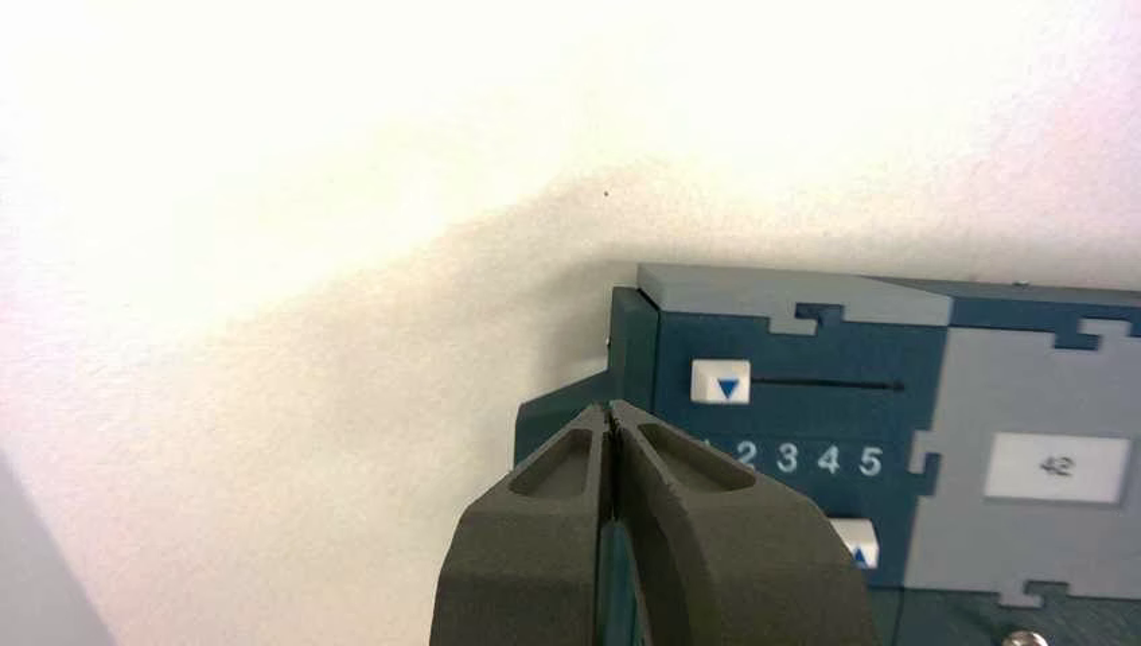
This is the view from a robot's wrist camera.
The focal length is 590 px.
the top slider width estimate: 20 millimeters
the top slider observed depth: 197 millimeters
